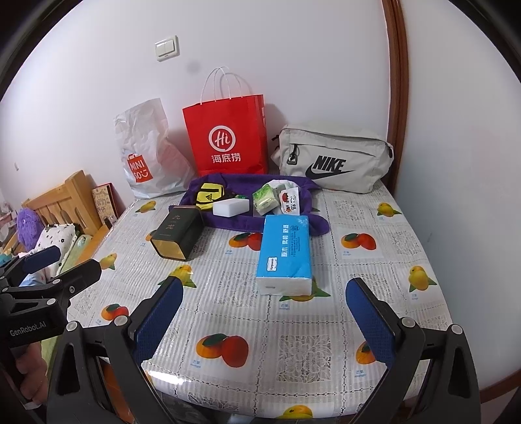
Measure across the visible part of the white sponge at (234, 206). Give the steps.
Physical size ≈ 9.3 cm
Opposite edges: (212, 212), (250, 202)
Size in the image = sqrt((250 - 212)^2 + (212 - 202)^2) = 39 px
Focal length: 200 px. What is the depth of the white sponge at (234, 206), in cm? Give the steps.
Distance = focal length * physical size / size in the image = 200 * 9.3 / 39 = 47.7 cm
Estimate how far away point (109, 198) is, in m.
0.784
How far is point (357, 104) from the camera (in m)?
0.568
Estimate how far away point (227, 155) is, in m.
0.591
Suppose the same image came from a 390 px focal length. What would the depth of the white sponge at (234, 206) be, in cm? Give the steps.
Distance = focal length * physical size / size in the image = 390 * 9.3 / 39 = 93.0 cm
